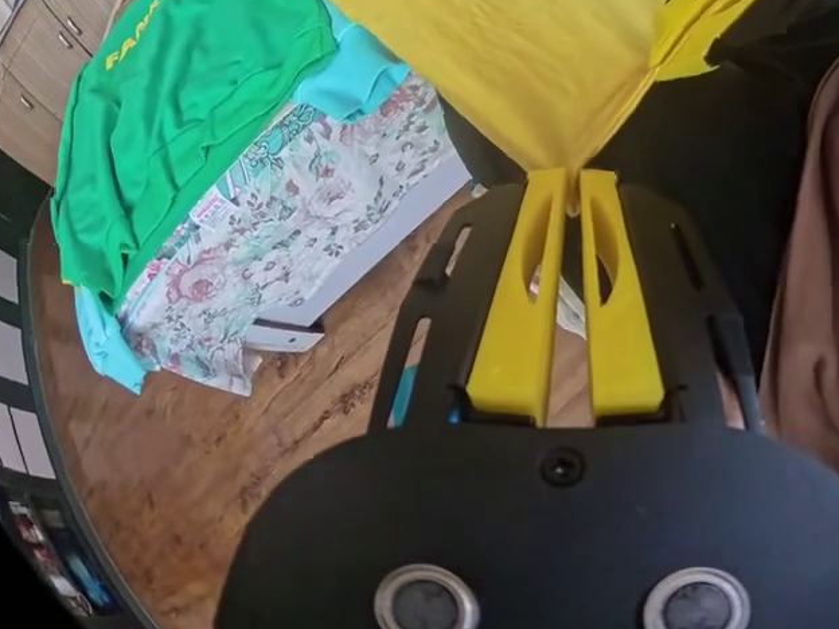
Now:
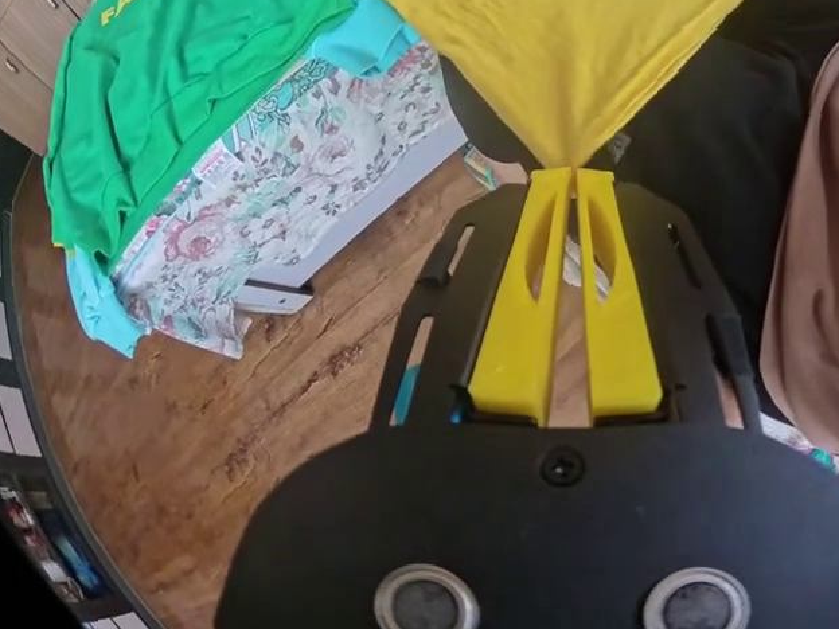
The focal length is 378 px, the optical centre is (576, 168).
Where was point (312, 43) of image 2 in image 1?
[298, 88]
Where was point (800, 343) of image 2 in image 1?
[799, 409]
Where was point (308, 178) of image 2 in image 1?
[306, 220]
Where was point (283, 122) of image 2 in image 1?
[276, 167]
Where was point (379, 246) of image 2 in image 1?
[390, 284]
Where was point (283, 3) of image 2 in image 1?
[271, 47]
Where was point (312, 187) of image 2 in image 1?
[312, 230]
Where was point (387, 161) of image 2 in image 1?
[388, 202]
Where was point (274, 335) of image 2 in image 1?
[287, 372]
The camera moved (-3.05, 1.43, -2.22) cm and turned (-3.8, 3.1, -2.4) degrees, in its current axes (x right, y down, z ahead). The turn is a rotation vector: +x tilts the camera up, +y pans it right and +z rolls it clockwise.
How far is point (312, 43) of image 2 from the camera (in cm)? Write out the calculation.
Same point in image 1: (298, 88)
Lens distortion: too large to triangulate
Depth by eye ≈ 34.4 cm
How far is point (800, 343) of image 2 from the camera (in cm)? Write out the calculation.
Same point in image 1: (799, 409)
Lens distortion: too large to triangulate
Depth by eye ≈ 18.7 cm
